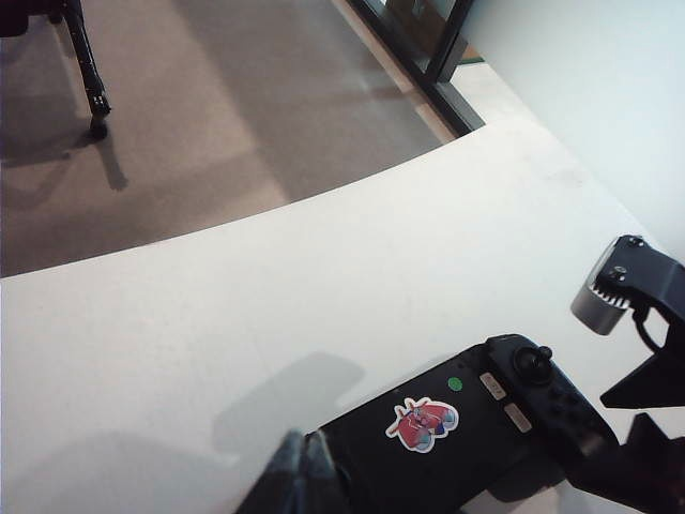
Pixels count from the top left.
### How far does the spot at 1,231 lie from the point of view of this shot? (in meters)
1.113

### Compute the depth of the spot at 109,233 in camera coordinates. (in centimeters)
117.7

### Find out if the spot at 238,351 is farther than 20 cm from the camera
yes

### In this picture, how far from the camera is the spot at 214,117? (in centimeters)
146.9

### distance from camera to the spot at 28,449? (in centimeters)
27.3

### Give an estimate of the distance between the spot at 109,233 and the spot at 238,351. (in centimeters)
98.7

